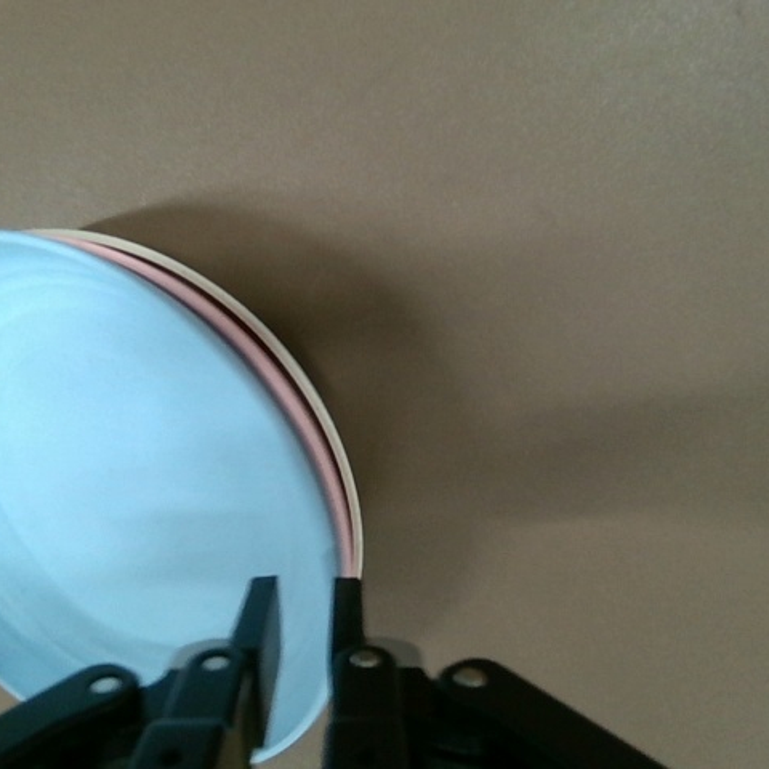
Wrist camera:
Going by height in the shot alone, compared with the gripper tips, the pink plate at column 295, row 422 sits higher.
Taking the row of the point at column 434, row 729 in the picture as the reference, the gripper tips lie above it.
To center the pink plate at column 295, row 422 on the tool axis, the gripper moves 0 centimetres to the left and 5 centimetres up.
